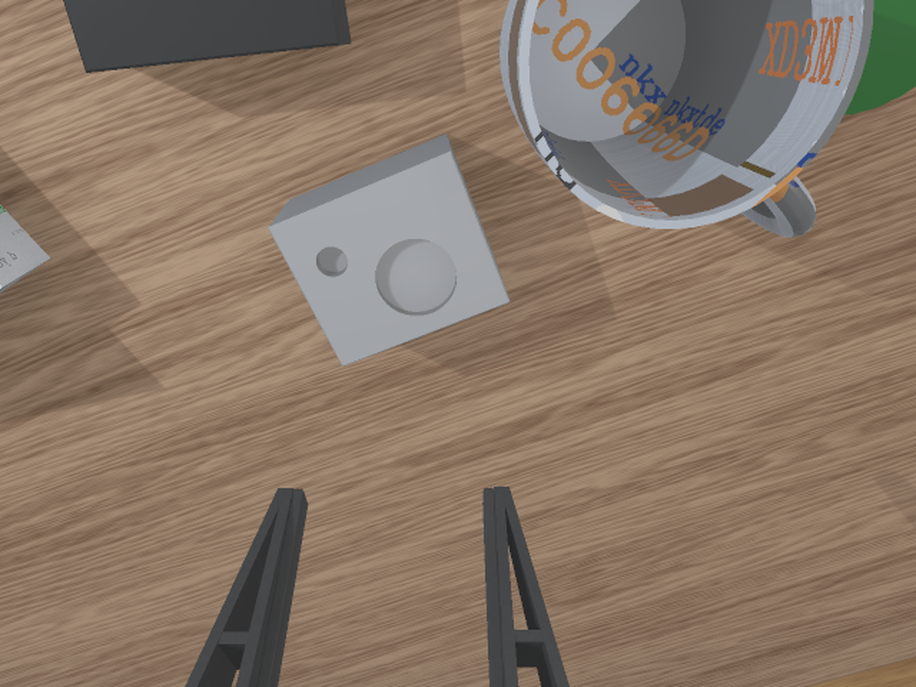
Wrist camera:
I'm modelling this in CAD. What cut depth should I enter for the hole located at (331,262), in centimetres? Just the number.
0.5
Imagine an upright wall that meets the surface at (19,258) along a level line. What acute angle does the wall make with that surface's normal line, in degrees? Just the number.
90
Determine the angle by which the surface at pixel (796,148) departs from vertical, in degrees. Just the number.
1
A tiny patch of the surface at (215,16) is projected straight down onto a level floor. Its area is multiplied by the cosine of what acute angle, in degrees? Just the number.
0
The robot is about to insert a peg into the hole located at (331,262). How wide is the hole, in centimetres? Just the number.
1.0
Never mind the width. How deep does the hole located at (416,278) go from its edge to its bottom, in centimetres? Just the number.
0.4
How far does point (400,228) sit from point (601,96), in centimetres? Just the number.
8.9
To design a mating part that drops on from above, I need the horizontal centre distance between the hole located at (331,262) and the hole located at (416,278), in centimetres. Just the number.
2.8
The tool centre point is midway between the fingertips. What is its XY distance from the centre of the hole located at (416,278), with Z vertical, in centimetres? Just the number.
0.5
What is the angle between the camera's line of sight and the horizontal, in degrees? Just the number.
65
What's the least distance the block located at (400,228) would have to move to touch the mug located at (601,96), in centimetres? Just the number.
2.2
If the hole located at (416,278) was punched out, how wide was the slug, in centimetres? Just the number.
2.8
